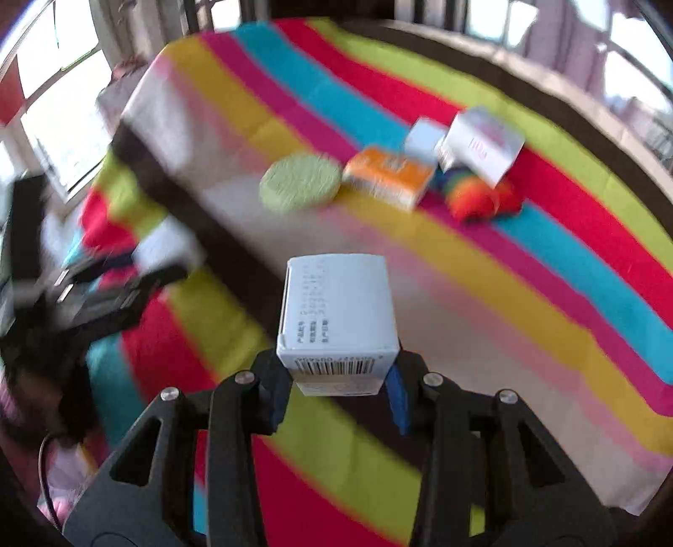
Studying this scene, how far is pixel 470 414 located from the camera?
6.7 cm

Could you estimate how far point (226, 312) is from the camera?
17.5 centimetres

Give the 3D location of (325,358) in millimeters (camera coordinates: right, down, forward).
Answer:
(-5, 33, 90)

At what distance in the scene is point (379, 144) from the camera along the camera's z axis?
271 millimetres

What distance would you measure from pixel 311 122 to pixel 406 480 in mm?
343

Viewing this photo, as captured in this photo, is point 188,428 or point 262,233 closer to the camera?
point 188,428

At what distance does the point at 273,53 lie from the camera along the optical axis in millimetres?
244

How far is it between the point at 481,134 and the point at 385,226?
0.125 m

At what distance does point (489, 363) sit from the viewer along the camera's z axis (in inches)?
5.82

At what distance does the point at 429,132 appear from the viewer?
0.756 feet

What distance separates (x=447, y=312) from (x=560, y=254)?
161 millimetres

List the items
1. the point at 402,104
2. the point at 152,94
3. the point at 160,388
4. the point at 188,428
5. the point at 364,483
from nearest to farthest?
the point at 188,428, the point at 364,483, the point at 160,388, the point at 152,94, the point at 402,104

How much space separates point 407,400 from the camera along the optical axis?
7.5 cm

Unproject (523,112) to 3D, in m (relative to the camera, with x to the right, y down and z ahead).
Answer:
(0.219, -0.186, 0.210)

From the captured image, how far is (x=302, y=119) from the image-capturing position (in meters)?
0.268

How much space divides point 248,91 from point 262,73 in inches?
1.36

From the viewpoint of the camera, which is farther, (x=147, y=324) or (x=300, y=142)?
(x=300, y=142)

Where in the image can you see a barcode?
[335,367]
